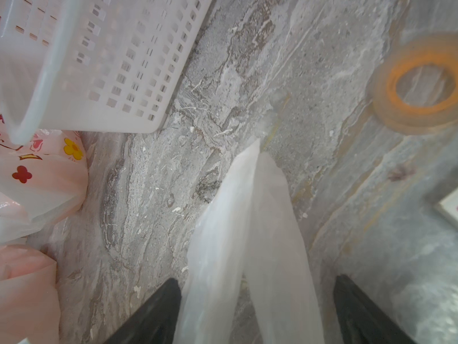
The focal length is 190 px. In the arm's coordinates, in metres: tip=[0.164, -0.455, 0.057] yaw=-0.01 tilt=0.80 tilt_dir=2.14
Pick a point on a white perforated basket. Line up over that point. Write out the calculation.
White perforated basket: at (92, 59)
Spot straight below the gripper: (289, 265)
Offset right in the picture ≈ -0.115 m
Offset up in the picture ≈ 0.136 m
Picture right, in the arm's axes = (cos(yaw), sin(yaw)) = (cos(-0.01), sin(-0.01)) = (1.000, -0.010)
Picture up, in the arm's axes = (-sin(yaw), cos(yaw)) = (0.010, 1.000)
Move = offset right · picture right + offset up · picture up = -0.115 · (1.000, -0.010) + 0.136 · (0.010, 1.000) = (-0.114, 0.137) m
New position = tip + move = (0.164, -0.455) + (-0.114, 0.137) = (0.050, -0.318) m
Length of the move = √((-0.114)² + 0.137²) = 0.178 m
Already lined up (within 0.02 m)? 0.178 ≥ 0.02, so no
